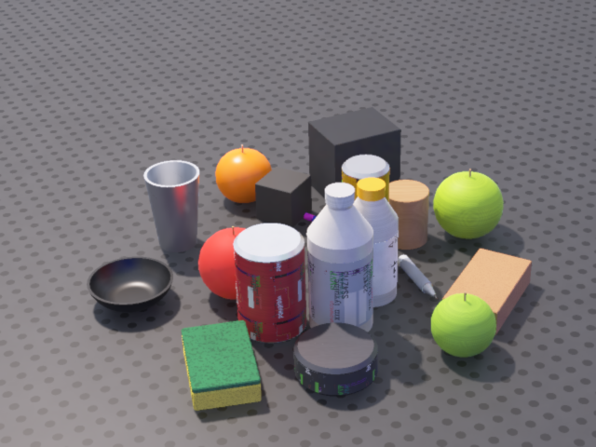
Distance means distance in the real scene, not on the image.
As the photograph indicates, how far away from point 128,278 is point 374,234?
0.298 meters

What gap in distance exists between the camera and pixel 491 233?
4.656 ft

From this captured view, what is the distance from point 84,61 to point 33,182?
1.350 ft

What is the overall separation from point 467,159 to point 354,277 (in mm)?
445

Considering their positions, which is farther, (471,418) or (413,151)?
(413,151)

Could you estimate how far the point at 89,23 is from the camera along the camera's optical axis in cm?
206.3

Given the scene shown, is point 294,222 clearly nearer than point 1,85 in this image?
Yes

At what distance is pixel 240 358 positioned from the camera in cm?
117.1

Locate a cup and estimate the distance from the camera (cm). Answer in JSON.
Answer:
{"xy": [174, 203], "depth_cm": 135.8}

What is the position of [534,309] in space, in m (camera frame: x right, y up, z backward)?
(0.259, -0.095, -1.280)

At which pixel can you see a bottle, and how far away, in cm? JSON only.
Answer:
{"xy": [340, 262], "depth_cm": 118.8}

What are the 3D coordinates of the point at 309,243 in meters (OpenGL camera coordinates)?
(0.012, -0.021, -1.202)

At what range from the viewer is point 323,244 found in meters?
1.186

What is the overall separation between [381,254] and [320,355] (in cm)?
15.3

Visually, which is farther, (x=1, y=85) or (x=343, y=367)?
(x=1, y=85)

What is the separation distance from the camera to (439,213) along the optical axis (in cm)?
138.7

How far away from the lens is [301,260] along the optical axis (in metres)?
1.205

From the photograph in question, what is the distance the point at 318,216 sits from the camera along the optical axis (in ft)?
3.939

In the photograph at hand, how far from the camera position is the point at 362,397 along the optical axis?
115.9cm
